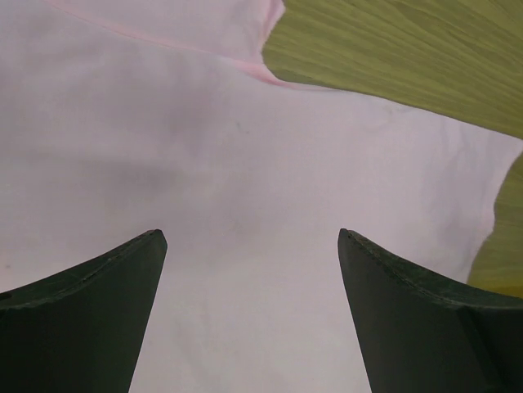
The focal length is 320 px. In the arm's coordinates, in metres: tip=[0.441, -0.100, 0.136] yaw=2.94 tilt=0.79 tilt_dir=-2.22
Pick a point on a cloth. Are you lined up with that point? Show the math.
Cloth: at (133, 134)
Spot straight below the gripper: (197, 195)
Error right in the picture ≈ -0.044 m
Error up in the picture ≈ 0.048 m
Picture right, in the arm's axes = (cos(yaw), sin(yaw)) = (cos(2.94), sin(2.94)) = (-0.980, 0.200)
Picture up, in the arm's axes = (-sin(yaw), cos(yaw)) = (-0.200, -0.980)
Move = error right × picture right + error up × picture up = -0.044 × (-0.980, 0.200) + 0.048 × (-0.200, -0.980) = (0.034, -0.056) m
Target = tip + move = (0.441, -0.100) + (0.034, -0.056) = (0.475, -0.156) m
Length of the move = √(0.034² + (-0.056)²) = 0.066 m
Lined up (within 0.02 m)? 0.066 ≥ 0.02, so no
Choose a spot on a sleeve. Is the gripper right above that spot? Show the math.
Sleeve: at (233, 29)
Spot straight below the gripper: (197, 195)
Error right in the picture ≈ 0.031 m
Error up in the picture ≈ 0.124 m
Picture right, in the arm's axes = (cos(yaw), sin(yaw)) = (cos(2.94), sin(2.94)) = (-0.980, 0.200)
Picture up, in the arm's axes = (-sin(yaw), cos(yaw)) = (-0.200, -0.980)
Move = error right × picture right + error up × picture up = 0.031 × (-0.980, 0.200) + 0.124 × (-0.200, -0.980) = (-0.055, -0.115) m
Target = tip + move = (0.441, -0.100) + (-0.055, -0.115) = (0.386, -0.215) m
Length of the move = √((-0.055)² + (-0.115)²) = 0.127 m
Lined up (within 0.02 m)? 0.127 ≥ 0.02, so no
